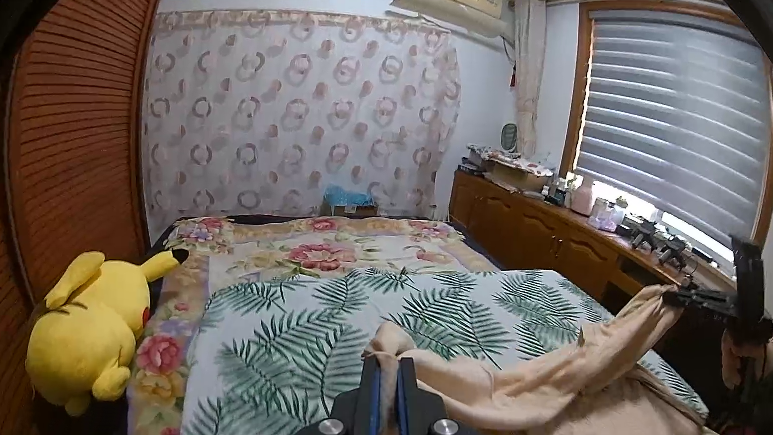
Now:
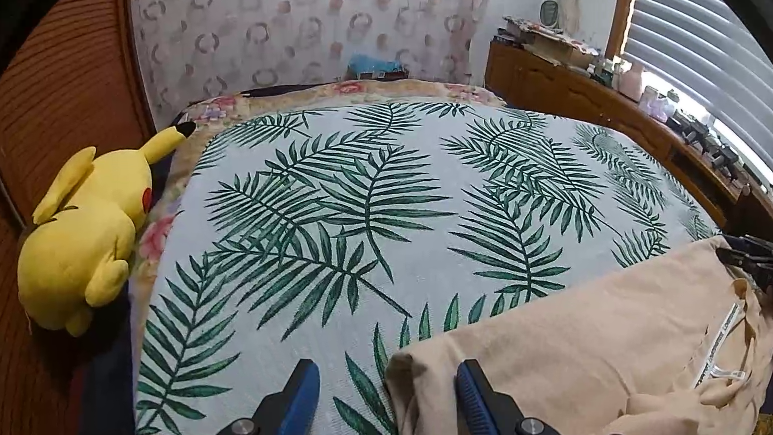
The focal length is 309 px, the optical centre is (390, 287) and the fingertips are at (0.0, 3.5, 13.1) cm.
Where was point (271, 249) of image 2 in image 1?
[261, 402]
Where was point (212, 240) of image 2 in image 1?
[222, 390]
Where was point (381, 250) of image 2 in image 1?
[329, 411]
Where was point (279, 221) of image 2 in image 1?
[266, 383]
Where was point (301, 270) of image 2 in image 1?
[280, 419]
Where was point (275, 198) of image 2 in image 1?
[263, 365]
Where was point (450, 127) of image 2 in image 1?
[389, 304]
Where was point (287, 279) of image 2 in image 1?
[272, 423]
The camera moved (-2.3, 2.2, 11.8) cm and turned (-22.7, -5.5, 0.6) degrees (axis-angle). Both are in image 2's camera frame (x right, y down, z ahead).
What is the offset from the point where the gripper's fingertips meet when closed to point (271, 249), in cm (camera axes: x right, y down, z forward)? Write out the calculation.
Same point in image 1: (261, 402)
Lens distortion: too large to triangulate
Depth by eye ≈ 16.9 cm
Right of the camera ≈ -6.9 cm
Down from the camera ≈ -2.2 cm
From the fingertips = (right, down, depth) - fingertips = (-6.9, -2.2, 16.9) - (0.0, 3.5, 13.1) = (-6.9, -5.7, 3.8) cm
If I closed now, would that point be between the fingertips? no
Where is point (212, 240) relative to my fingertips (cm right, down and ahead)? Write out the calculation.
Same point in image 1: (222, 390)
Lens distortion: too large to triangulate
Depth by eye ≈ 17.2 cm
Right of the camera ≈ -11.3 cm
Down from the camera ≈ -3.0 cm
From the fingertips = (right, down, depth) - fingertips = (-11.3, -3.0, 17.2) - (0.0, 3.5, 13.1) = (-11.3, -6.5, 4.1) cm
If I closed now, would that point be between the fingertips? no
